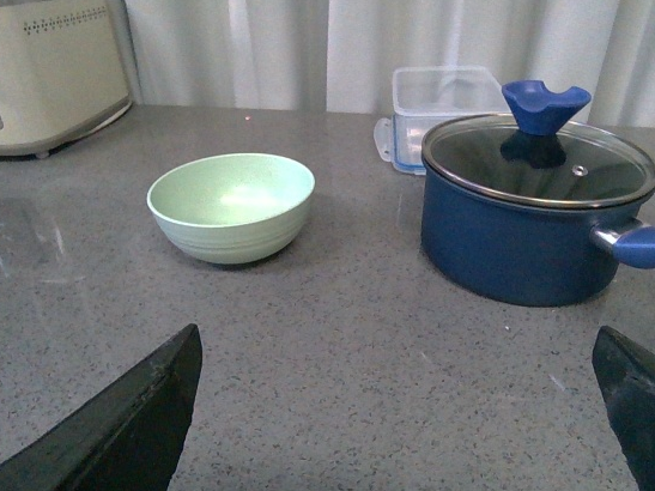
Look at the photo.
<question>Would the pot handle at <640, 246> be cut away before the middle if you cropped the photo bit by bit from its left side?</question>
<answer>no</answer>
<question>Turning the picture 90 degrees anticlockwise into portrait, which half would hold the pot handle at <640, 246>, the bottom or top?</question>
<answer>top</answer>
